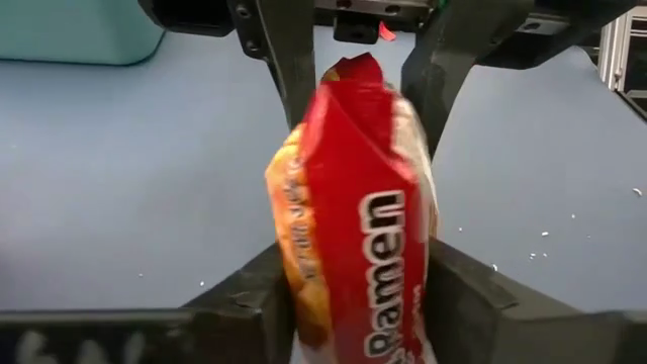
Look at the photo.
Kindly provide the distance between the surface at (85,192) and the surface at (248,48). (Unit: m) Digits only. 0.168
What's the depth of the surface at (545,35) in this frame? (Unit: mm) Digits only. 148
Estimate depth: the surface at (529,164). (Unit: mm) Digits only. 284
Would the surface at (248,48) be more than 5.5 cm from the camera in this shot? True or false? true
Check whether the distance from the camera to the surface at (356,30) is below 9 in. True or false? true
